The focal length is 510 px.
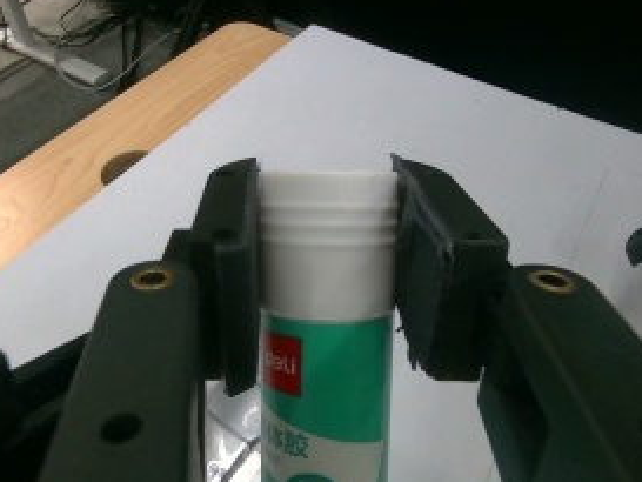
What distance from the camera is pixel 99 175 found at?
394 mm

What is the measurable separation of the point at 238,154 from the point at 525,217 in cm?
21.4

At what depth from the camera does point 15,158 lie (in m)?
1.27

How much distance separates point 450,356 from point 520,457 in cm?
1.9

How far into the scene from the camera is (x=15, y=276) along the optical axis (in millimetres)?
305

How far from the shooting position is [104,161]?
1.331 ft

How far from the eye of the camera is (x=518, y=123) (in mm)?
438

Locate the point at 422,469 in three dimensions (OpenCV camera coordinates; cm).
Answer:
(4.9, 11.1, 24.9)

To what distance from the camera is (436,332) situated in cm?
8.3

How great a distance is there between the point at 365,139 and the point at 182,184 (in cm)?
14.8

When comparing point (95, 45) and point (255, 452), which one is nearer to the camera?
point (255, 452)

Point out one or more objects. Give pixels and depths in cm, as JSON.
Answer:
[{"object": "glue stick", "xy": [330, 367], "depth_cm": 9.7}]

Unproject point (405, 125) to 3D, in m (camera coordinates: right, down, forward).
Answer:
(0.069, -0.094, 0.426)

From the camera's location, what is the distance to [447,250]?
8.0cm

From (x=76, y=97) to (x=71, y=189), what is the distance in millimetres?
1242

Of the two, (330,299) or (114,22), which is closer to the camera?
(330,299)

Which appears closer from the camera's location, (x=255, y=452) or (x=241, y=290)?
(x=241, y=290)

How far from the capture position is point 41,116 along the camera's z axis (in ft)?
4.54
